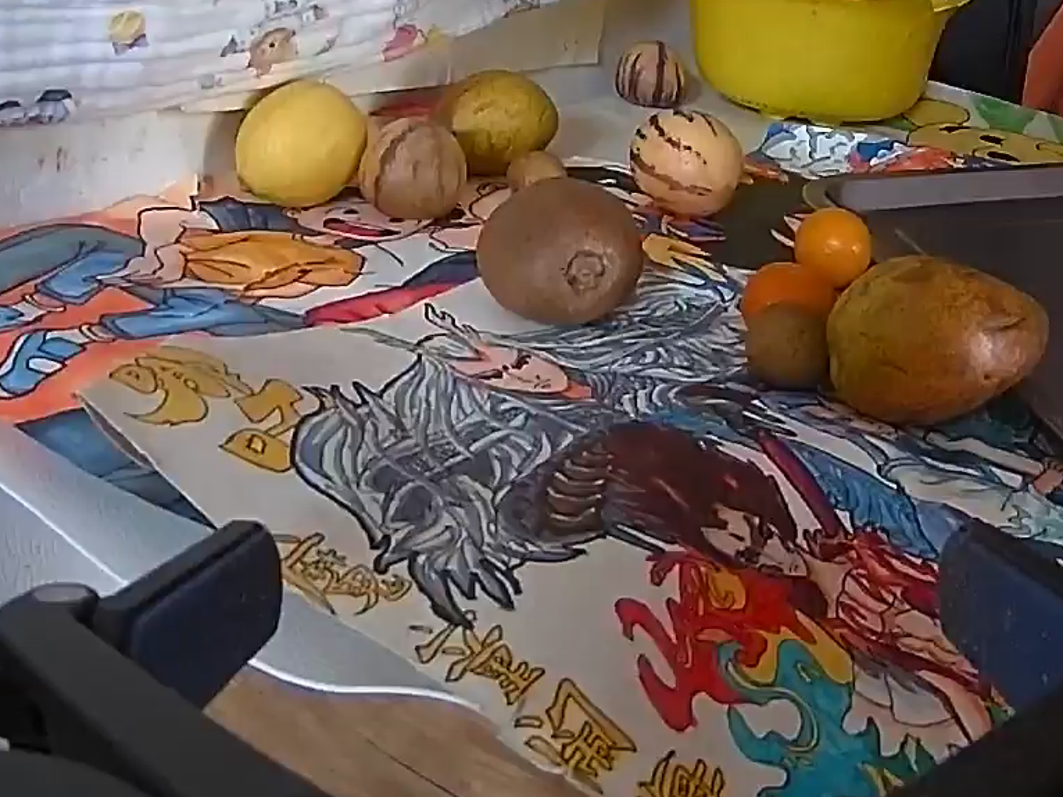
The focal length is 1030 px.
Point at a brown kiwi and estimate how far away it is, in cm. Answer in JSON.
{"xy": [558, 249], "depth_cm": 34.0}
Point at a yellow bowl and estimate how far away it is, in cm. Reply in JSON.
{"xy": [812, 54], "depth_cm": 65.7}
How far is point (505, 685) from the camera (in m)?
0.169
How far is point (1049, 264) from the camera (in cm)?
45.4
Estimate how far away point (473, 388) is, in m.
0.302
